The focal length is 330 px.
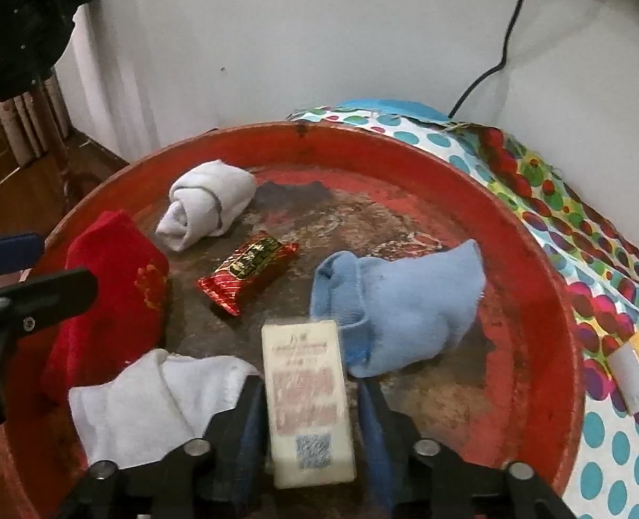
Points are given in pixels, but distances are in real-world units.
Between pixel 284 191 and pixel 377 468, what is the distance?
211 mm

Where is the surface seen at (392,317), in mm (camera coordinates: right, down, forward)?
(32, 25, 137)

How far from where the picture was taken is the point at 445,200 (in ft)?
0.760

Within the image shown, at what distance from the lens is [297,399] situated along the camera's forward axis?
0.094 meters

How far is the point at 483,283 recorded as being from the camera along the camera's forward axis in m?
0.135

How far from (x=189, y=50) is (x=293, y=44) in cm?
31.3

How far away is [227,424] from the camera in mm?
83

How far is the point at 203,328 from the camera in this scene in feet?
0.542

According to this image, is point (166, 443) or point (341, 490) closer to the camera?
point (166, 443)

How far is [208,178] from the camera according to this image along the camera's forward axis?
0.189 metres

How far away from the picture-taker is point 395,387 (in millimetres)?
148

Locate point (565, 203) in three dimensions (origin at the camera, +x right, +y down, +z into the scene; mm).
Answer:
(262, -70, 271)

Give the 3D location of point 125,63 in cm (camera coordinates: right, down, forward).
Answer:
(-60.7, -66.2, 77.3)

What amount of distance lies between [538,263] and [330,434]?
16.0cm

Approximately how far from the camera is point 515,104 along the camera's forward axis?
0.921ft

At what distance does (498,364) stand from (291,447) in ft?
0.431

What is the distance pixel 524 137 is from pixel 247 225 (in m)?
0.310

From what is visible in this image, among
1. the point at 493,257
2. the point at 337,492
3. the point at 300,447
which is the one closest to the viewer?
the point at 300,447

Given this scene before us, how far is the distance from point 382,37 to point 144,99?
0.814 meters

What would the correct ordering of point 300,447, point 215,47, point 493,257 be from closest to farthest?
1. point 300,447
2. point 493,257
3. point 215,47

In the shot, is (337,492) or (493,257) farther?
(493,257)

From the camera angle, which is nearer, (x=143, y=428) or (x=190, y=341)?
(x=143, y=428)

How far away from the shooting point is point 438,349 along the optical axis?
0.139m
